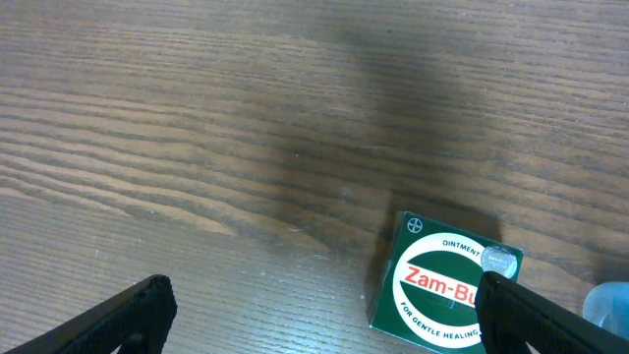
which direction does the green Zam-Buk box seen at x=442, y=256 need to be dragged to reach the bottle seen at x=605, y=306, right or left?
right

Should the gripper move down or up in the image to stay away from the bottle seen at x=605, y=306?
up

